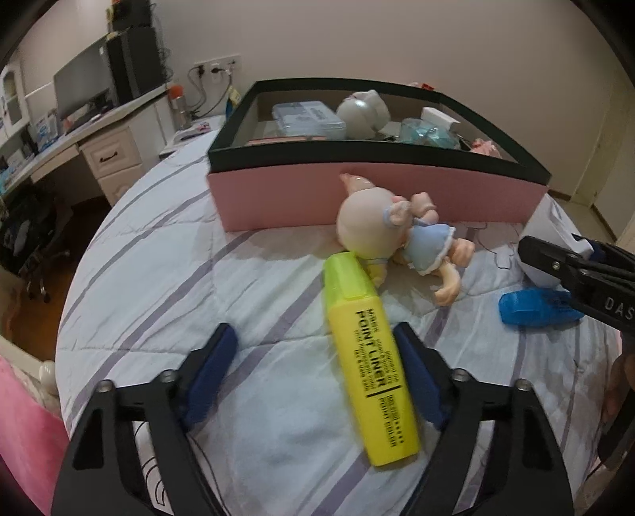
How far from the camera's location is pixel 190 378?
2.77 inches

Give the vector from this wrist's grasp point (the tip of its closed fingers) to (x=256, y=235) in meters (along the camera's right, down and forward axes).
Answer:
(-0.034, -0.051, 0.022)

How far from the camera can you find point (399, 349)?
0.313 ft

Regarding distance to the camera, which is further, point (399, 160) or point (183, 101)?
point (183, 101)

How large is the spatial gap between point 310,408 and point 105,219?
0.783 ft

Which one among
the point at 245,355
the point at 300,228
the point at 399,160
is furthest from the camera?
the point at 300,228

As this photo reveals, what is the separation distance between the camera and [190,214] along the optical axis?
0.548 feet

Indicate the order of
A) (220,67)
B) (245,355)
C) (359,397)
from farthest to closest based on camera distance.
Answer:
(220,67), (245,355), (359,397)

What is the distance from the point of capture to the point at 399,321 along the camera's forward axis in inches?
4.57

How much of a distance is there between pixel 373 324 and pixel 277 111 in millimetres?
230

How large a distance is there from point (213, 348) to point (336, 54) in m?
1.38

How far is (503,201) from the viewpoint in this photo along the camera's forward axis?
0.485ft

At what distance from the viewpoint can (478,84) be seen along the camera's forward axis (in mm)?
957

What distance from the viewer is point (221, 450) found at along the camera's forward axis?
7.5cm

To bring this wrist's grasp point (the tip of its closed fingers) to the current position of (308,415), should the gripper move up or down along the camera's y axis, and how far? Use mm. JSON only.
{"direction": "down", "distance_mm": 29}

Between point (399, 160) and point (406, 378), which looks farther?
point (399, 160)

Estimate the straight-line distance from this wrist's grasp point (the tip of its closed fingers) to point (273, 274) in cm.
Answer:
3.4

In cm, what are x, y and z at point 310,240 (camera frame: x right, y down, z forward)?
(0.0, -1.2, 15.0)

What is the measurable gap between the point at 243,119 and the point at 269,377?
0.700 ft

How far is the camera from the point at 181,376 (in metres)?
0.07

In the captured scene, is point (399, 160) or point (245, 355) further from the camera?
point (399, 160)

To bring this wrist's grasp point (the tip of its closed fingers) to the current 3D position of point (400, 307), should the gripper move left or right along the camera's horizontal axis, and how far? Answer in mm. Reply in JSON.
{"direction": "right", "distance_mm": 47}

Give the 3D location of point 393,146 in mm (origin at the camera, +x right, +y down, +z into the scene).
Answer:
(45, -64, 120)

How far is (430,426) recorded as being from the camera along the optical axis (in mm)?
80

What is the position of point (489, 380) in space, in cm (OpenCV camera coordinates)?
(9.2, 6.2, 9.0)

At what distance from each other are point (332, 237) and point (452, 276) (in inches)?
2.98

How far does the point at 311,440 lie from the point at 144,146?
1.12m
